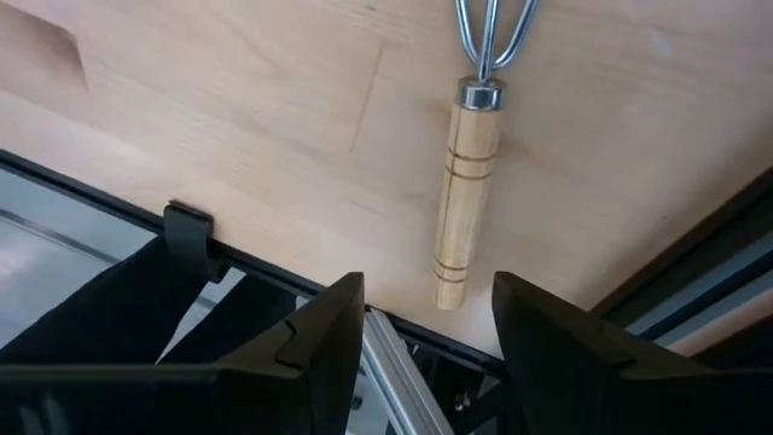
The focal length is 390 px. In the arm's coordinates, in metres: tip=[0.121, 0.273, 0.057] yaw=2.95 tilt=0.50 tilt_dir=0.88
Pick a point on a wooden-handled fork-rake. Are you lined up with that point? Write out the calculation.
Wooden-handled fork-rake: pixel (465, 181)
Going straight down, the gripper lands at: (448, 191)
Gap right in the image: about 0.006 m
Gap up in the image: about 0.005 m
Image right, in the arm's axes = (cos(yaw), sin(yaw)) = (cos(2.95), sin(2.95)) = (-0.982, 0.190)
Image up, in the arm's axes = (-sin(yaw), cos(yaw)) = (-0.190, -0.982)
Move = gap right * image right + gap up * image up = 0.006 * (-0.982, 0.190) + 0.005 * (-0.190, -0.982) = (-0.007, -0.004) m
New position = tip + move = (0.121, 0.273) + (-0.007, -0.004) = (0.114, 0.269) m
Distance to move = sqrt((-0.007)^2 + (-0.004)^2) = 0.008 m
Lined up (within 0.02 m)? 0.008 < 0.02, so yes
